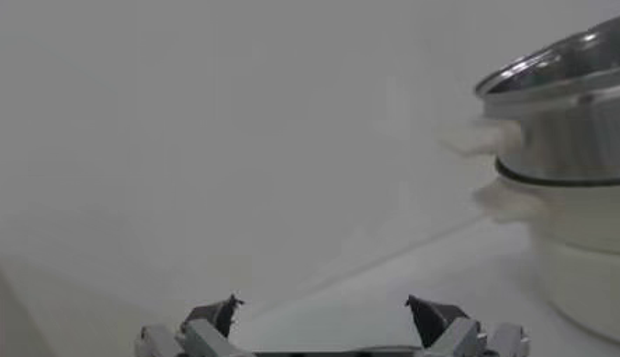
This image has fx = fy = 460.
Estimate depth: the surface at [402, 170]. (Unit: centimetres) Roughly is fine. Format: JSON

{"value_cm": 67}

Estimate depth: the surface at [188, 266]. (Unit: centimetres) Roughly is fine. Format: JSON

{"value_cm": 67}

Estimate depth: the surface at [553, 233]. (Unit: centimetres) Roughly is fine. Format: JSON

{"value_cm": 36}

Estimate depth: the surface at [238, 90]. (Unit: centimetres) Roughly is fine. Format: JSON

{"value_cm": 63}

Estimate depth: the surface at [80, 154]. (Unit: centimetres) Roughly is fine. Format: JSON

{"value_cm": 63}

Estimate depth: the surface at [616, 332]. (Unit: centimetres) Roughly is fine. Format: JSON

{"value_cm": 34}

